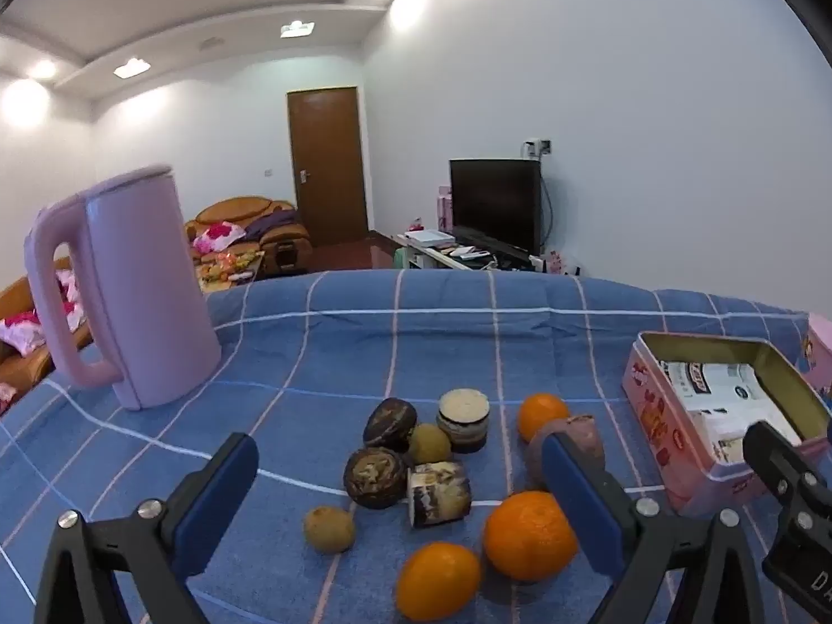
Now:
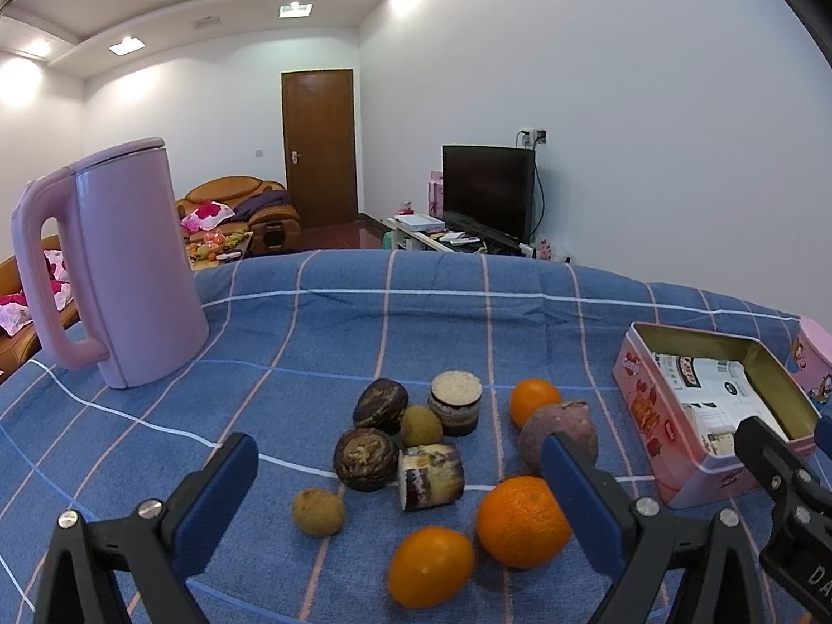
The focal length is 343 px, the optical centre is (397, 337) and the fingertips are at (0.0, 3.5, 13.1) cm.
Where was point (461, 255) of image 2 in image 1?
[468, 272]
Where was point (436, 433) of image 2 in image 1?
[444, 450]
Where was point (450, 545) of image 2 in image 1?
[456, 559]
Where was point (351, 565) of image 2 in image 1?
[361, 580]
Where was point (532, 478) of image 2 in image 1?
[539, 493]
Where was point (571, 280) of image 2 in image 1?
[578, 292]
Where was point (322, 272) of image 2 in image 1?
[331, 294]
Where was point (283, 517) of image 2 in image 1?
[295, 535]
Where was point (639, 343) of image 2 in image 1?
[646, 353]
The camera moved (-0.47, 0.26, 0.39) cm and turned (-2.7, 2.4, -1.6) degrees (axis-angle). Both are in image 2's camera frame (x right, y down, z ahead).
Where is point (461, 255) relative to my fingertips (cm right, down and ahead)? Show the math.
Same point in image 1: (468, 272)
Lens distortion: small
With the camera's turn undone = (468, 272) rotated by (2.7, -2.4, 1.6) degrees = (456, 257)
Shift in x = 456 - 461 = -5 px, too small to triangulate
Depth by eye ≈ 32.6 cm
Right of the camera ≈ 6.4 cm
Down from the camera ≈ -8.1 cm
From the fingertips = (right, down, depth) - fingertips = (6.4, -8.1, 32.6) - (0.0, 3.5, 13.1) = (6.4, -11.6, 19.5) cm
Between the fingers? no
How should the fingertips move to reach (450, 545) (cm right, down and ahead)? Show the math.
Same point in image 1: (456, 559)
Lens distortion: too large to triangulate
Depth by eye ≈ 12.2 cm
Right of the camera ≈ 2.2 cm
Down from the camera ≈ 8.6 cm
From the fingertips = (right, down, depth) - fingertips = (2.2, 8.6, 12.2) - (0.0, 3.5, 13.1) = (2.2, 5.1, -0.9) cm
Between the fingers? no
